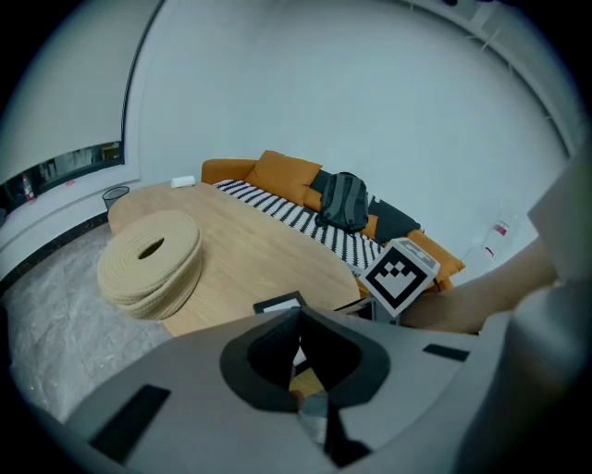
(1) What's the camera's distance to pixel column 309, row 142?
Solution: Roughly 103.8 cm.
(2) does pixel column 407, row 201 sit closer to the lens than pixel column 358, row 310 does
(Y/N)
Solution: N.
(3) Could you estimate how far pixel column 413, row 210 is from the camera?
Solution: Roughly 95.6 cm.
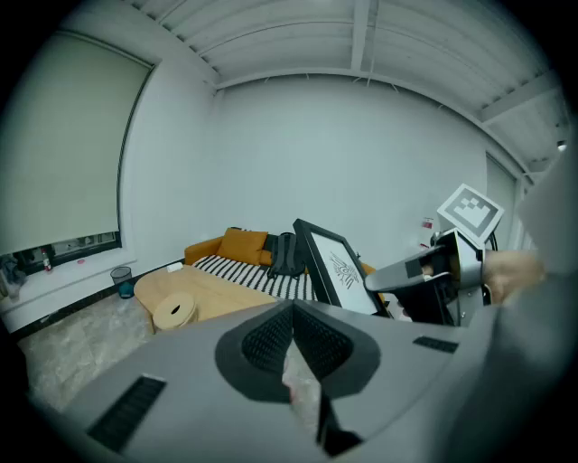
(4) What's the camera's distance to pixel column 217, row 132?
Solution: Roughly 154.7 cm.
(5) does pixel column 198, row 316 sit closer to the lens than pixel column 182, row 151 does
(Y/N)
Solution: Y.
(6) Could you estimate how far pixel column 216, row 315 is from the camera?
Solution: Roughly 58.8 cm.
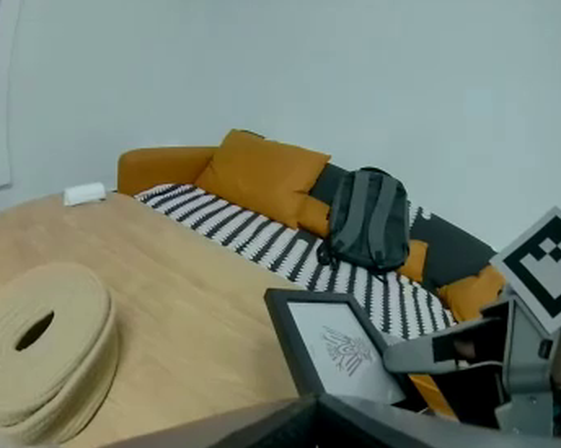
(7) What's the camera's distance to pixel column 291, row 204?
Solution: Roughly 105.1 cm.
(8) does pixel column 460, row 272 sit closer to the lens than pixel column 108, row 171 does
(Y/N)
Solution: Y.
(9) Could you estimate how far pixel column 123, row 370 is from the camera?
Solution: Roughly 27.3 cm.
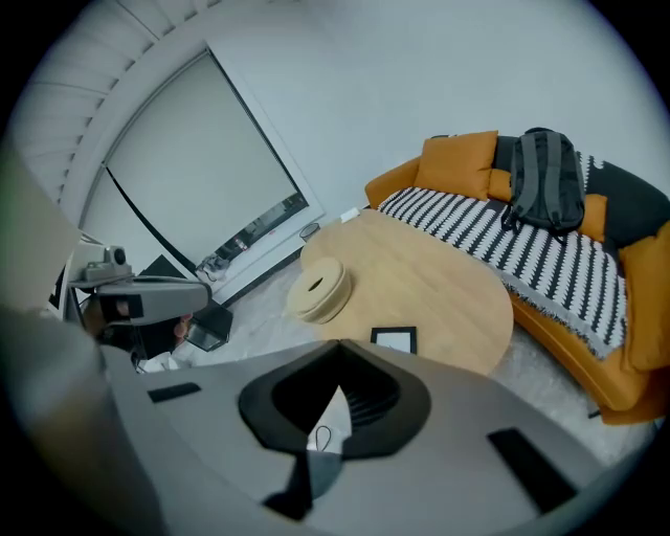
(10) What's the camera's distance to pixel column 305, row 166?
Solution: Roughly 142.1 cm.
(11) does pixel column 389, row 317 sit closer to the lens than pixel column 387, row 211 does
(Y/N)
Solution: Y.
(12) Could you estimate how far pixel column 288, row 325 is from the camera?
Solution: Roughly 125.1 cm.
